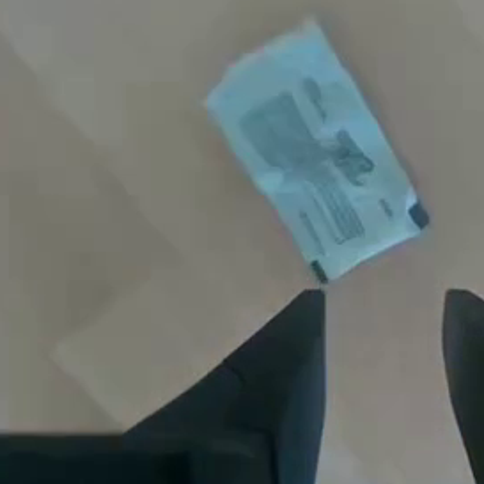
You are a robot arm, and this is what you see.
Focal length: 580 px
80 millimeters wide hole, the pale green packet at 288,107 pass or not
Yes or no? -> yes
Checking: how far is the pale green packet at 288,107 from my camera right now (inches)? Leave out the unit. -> 5.6
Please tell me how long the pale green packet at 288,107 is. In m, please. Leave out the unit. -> 0.060
